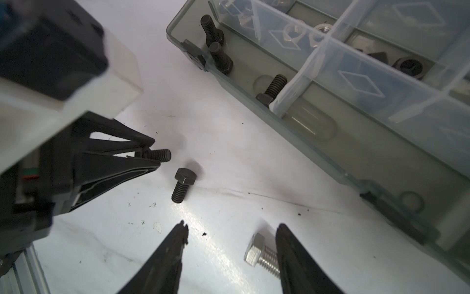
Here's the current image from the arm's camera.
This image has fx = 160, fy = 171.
(1) With y pointing up, when moving the mouse from the silver hex-head screw @ (262, 251) to the held screw @ (158, 154), is the vertical offset negative or positive?
[1] positive [2] negative
Solution: [1]
(2) If you traced a finger across the picture starting from its left side, would it hit the black nut @ (408, 67) after the held screw @ (158, 154)?
[1] no [2] yes
Solution: [2]
(3) Making a two-panel strip of the black nut @ (408, 67) and the held screw @ (158, 154) arranged as they are in the photo, which panel goes on the right, the held screw @ (158, 154) or the black nut @ (408, 67)?
[1] the held screw [2] the black nut
Solution: [2]
(4) If objects in the photo were listed from top to bottom, which of the held screw @ (158, 154) or the black nut @ (408, 67) would come later?
[1] the held screw [2] the black nut
Solution: [1]
